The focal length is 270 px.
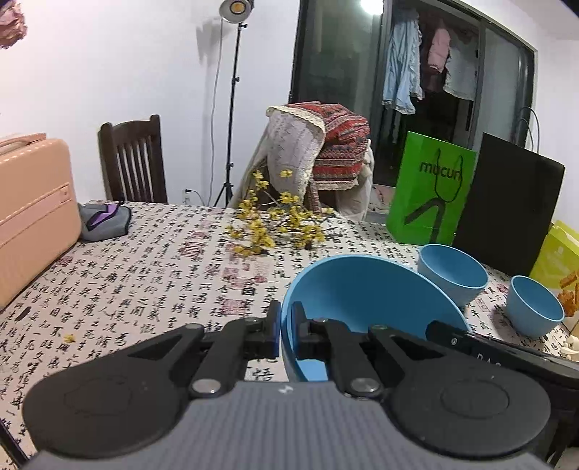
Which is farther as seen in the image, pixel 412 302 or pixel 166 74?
pixel 166 74

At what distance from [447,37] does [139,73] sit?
9.290ft

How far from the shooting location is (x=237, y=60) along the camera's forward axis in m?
1.472

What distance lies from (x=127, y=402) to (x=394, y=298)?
0.219m

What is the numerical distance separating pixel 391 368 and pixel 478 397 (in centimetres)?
3.0

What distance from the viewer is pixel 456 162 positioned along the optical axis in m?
0.557

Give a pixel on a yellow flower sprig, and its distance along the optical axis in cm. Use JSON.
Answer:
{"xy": [275, 223], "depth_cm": 60.2}

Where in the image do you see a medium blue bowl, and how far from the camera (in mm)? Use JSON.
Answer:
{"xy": [452, 273], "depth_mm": 498}

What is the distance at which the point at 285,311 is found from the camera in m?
0.157

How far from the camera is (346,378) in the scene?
0.063m

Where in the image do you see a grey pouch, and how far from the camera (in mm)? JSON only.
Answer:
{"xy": [102, 221], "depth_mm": 555}

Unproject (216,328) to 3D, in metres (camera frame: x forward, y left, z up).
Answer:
(0.356, 0.098, -0.123)

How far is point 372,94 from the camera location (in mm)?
1839

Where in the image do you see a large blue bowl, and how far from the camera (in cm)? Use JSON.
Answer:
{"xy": [365, 293], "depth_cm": 22.6}

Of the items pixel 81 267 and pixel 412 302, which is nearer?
pixel 412 302

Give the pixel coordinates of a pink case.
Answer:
[33, 213]

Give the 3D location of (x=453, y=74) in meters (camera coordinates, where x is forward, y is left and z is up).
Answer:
(2.170, -1.859, 1.855)

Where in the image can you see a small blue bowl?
(533, 305)

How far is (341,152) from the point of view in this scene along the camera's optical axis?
1.119 meters

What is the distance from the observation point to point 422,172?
576mm

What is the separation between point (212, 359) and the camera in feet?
0.235

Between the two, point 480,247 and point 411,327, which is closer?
point 411,327

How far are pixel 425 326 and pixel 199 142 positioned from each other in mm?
1904
